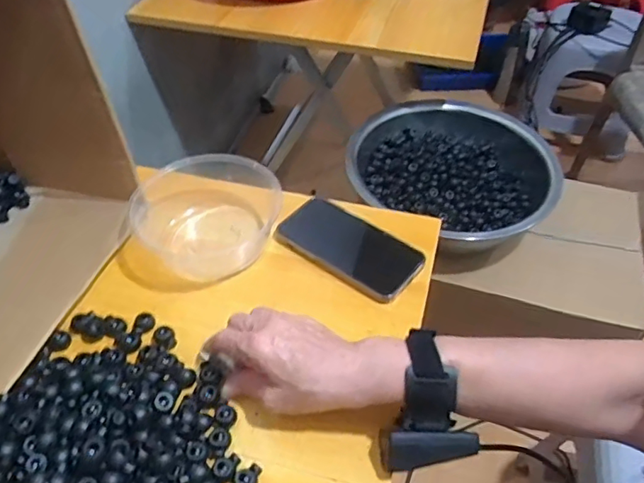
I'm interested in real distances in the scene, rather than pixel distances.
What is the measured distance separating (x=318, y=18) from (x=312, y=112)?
0.269m

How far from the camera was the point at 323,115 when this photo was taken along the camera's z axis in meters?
1.269

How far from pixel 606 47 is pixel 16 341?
1.313 m

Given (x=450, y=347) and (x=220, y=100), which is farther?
(x=220, y=100)

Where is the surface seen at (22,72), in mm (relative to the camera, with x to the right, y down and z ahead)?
(-264, -149, 500)

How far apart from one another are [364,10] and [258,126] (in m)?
0.673

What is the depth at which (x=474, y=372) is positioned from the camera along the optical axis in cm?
37.3

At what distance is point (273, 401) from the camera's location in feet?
1.340

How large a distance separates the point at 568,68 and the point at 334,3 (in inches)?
25.78

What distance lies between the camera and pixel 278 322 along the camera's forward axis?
422 millimetres

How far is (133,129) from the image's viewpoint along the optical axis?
1112 mm

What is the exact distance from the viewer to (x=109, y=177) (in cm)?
57.3

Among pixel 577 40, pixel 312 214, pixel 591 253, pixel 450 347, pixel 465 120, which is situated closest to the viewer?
pixel 450 347

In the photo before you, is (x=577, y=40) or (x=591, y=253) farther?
(x=577, y=40)

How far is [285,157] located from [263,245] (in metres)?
0.827

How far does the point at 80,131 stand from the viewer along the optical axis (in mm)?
535

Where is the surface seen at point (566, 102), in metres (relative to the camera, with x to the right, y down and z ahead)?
(0.698, -0.397, 1.535)

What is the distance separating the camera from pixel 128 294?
53.0 centimetres

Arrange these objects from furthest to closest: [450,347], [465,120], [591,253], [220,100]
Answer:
[220,100] → [465,120] → [591,253] → [450,347]

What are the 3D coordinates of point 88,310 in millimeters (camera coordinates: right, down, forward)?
(-214, 64, 512)

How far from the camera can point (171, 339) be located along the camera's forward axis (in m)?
0.485

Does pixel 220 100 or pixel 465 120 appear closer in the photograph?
pixel 465 120

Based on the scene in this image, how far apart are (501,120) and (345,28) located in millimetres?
363
